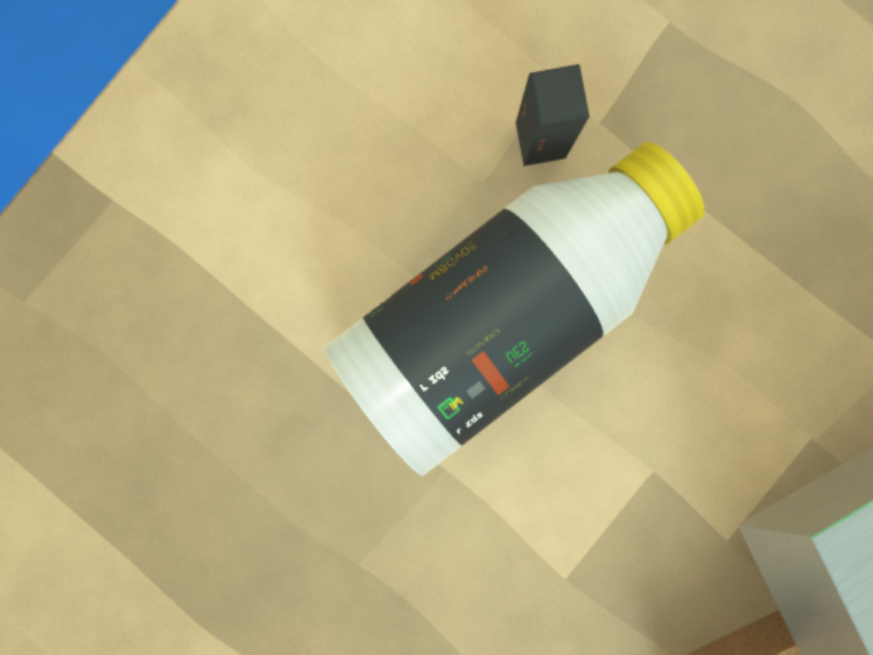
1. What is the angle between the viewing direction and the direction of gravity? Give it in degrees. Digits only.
3
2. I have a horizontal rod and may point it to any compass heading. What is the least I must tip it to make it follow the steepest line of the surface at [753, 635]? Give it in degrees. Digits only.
90
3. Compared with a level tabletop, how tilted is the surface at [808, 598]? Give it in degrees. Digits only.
77
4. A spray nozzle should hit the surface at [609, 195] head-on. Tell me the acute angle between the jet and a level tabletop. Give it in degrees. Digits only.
53
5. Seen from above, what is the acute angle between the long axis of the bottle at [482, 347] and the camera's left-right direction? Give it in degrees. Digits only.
38
